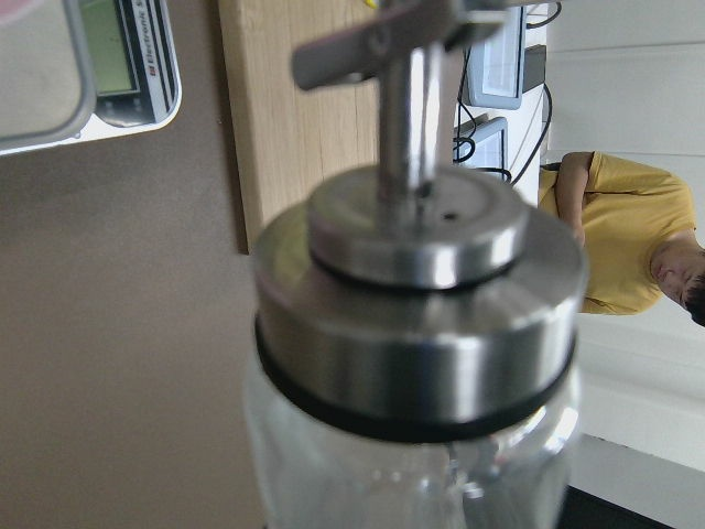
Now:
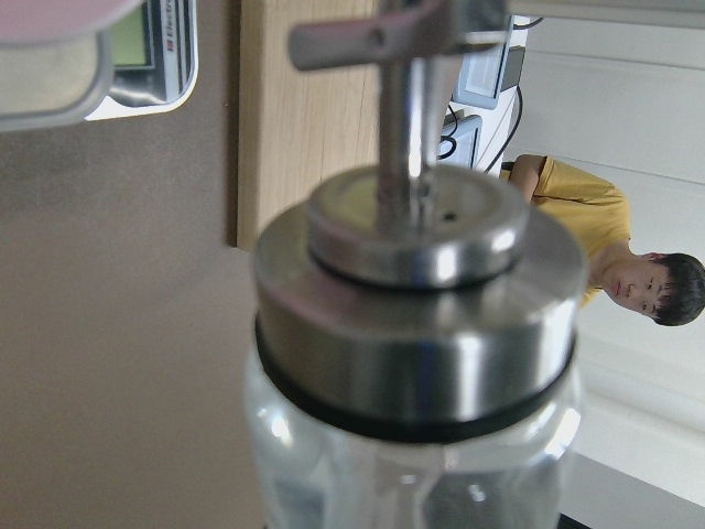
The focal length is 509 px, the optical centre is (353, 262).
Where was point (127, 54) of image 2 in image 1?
[111, 81]
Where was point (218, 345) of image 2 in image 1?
[243, 350]
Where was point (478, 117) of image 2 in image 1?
[503, 118]
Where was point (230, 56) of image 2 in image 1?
[218, 78]
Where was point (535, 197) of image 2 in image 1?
[587, 194]
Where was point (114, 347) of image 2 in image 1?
[138, 352]
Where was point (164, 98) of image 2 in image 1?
[153, 118]
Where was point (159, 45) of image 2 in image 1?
[141, 71]
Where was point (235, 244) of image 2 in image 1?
[245, 251]
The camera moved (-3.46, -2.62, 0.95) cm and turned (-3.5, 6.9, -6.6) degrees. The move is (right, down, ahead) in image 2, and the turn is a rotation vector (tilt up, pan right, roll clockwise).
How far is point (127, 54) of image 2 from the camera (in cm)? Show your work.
Match in image 1: (111, 81)
Lens distortion: small
Without the rotation = (111, 81) rotated by (3.5, -6.9, 6.6) degrees = (50, -2)
Parallax in x = 50 - 127 = -77 px
Pixels from centre = 50 - 353 = -303 px
Depth = (focal length * move right - pixels from centre * move ahead) / parallax = (509 * (-3.46) - (-303) * 0.95) / (-77) = (-1761.14 - (-287.85)) / (-77) = -1473.29 / (-77) = 19.1 cm
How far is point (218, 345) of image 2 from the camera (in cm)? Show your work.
Match in image 1: (243, 350)
Lens distortion: small
Without the rotation = (243, 350) rotated by (3.5, -6.9, 6.6) degrees = (170, 304)
Parallax in x = 170 - 218 = -48 px
Pixels from centre = 170 - 353 = -183 px
Depth = (focal length * move right - pixels from centre * move ahead) / parallax = (509 * (-3.46) - (-183) * 0.95) / (-48) = (-1761.14 - (-173.85)) / (-48) = -1587.29 / (-48) = 33.1 cm
